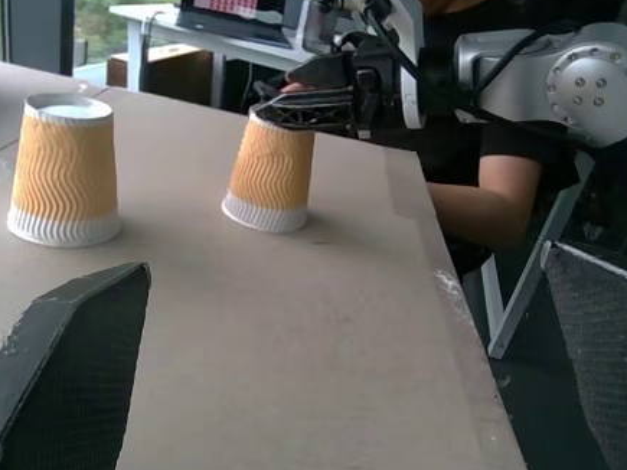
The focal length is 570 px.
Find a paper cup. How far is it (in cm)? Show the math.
Location: (62, 204)
Opposite edges: (63, 94), (63, 245)
Apparent size = 245 - 94 = 151 px
True size ≈ 10.0 cm
Depth = focal length * true size / apparent size = 570 * 10.0 / 151 = 37.7 cm
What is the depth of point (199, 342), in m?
0.31
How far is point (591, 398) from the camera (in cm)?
8.8
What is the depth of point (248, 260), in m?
0.40
